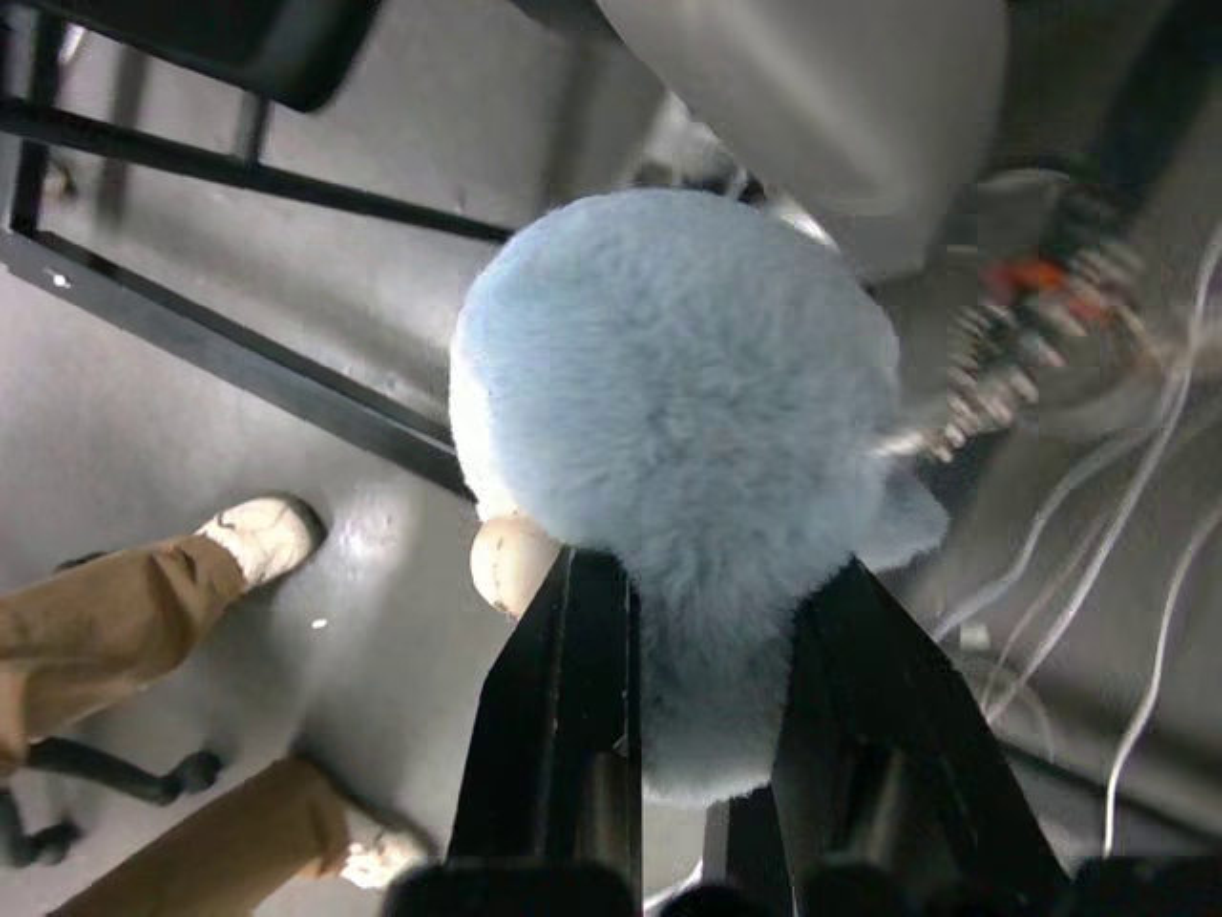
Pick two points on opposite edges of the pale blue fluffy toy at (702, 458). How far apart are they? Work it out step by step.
Physical size ≈ 5.5 cm
Endpoints: (509, 613), (885, 313)
Apparent size = √((885 - 509)² + (613 - 313)²) = 481 px
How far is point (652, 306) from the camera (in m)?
0.08
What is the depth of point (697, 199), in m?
0.09
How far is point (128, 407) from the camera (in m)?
0.91
